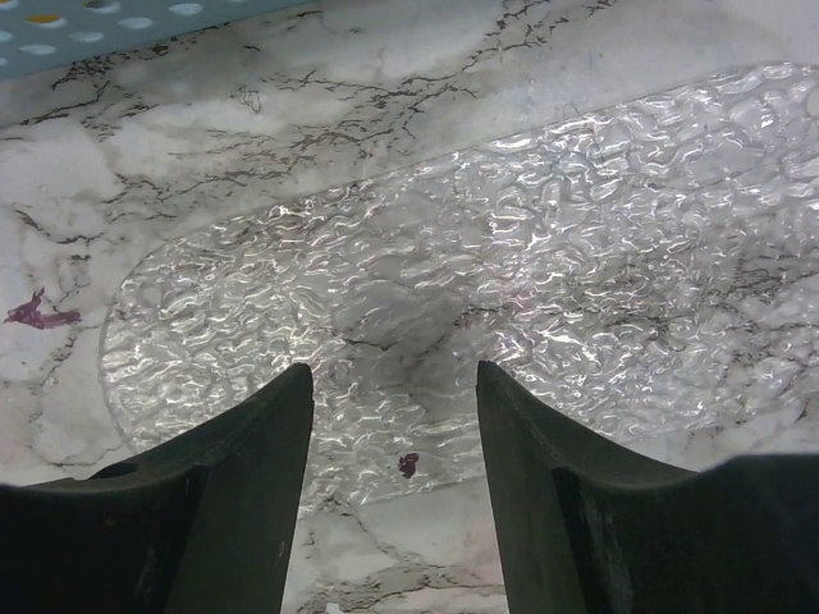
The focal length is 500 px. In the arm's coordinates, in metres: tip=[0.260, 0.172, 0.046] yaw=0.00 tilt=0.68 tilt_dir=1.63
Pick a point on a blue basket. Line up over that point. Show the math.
Blue basket: at (44, 32)
Going straight down, the gripper lands at: (402, 347)
Offset right in the picture ~ -0.089 m
Offset up in the picture ~ 0.096 m
Picture right, in the arm's axes = (cos(yaw), sin(yaw)) = (cos(0.00), sin(0.00)) = (1.000, 0.000)
Picture up, in the arm's axes = (-sin(yaw), cos(yaw)) = (0.000, 1.000)
Move = offset right * picture right + offset up * picture up = -0.089 * (1.000, 0.000) + 0.096 * (0.000, 1.000) = (-0.089, 0.096) m
Target = tip + move = (0.260, 0.172) + (-0.089, 0.096) = (0.171, 0.268) m
Distance to move = sqrt((-0.089)**2 + 0.096**2) = 0.131 m
Lined up before moving (within 0.02 m)? 0.131 >= 0.02, so no
